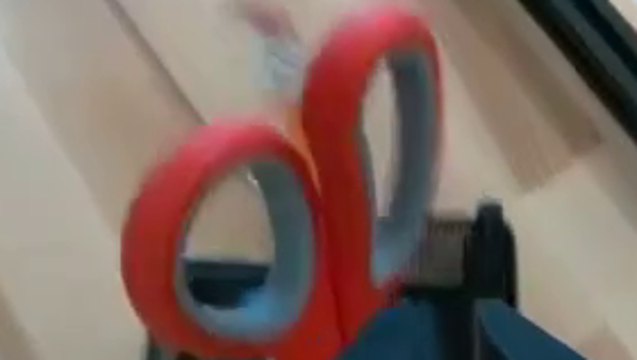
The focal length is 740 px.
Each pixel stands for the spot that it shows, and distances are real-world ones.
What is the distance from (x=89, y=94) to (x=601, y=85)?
0.20 m

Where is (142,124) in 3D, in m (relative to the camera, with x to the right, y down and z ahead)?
(-0.068, -0.021, 0.299)

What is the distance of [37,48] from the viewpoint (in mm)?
316

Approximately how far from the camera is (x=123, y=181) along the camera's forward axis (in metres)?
0.29

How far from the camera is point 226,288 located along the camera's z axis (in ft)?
0.90

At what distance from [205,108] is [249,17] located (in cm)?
4.3

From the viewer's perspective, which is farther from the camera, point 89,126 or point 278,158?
point 89,126

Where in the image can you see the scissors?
(280, 231)

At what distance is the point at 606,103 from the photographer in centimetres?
28.1

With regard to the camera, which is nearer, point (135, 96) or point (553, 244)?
point (553, 244)

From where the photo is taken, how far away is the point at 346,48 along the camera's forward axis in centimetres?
12.4

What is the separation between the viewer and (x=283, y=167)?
0.12m

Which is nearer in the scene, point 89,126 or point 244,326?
point 244,326

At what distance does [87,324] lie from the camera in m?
0.28

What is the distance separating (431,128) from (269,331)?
5.0 cm

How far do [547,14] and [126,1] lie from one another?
0.564 ft

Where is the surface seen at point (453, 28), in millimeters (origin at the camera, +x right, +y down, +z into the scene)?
(55, -60, 296)

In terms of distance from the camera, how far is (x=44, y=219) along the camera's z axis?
0.29m
